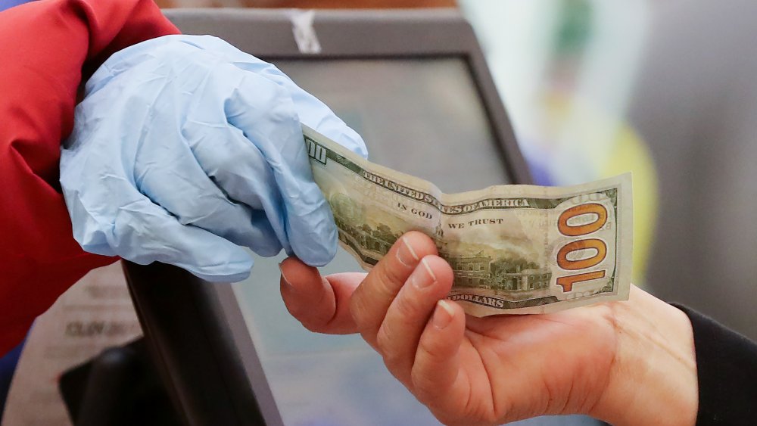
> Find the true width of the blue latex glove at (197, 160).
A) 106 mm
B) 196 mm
A)
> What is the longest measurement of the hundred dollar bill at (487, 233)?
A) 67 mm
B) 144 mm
B)
